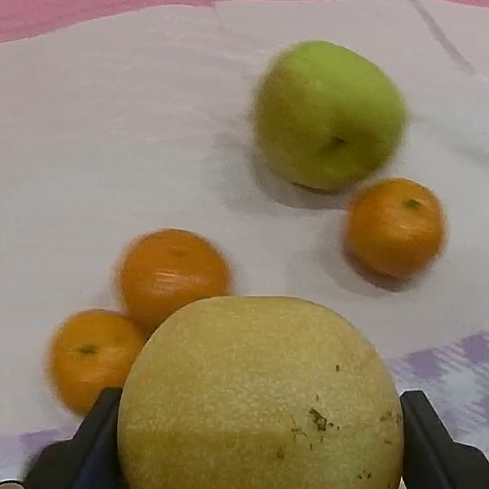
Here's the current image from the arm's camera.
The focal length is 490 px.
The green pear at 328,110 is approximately 2.4 inches in width.
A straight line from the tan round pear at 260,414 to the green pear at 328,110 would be 4.9 inches long.
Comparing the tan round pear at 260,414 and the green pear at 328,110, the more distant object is the green pear.
